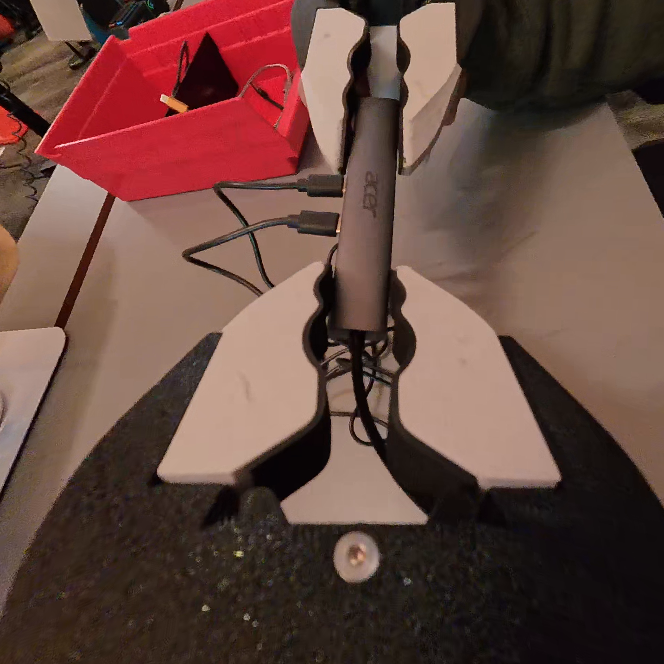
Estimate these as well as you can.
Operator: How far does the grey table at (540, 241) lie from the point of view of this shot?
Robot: 26.5cm
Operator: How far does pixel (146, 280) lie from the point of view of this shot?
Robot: 43.0cm
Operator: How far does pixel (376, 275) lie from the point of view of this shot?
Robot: 13.0cm
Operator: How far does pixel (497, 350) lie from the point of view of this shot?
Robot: 8.6cm
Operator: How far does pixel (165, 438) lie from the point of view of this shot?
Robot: 7.3cm
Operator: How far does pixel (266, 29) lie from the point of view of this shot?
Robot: 43.5cm
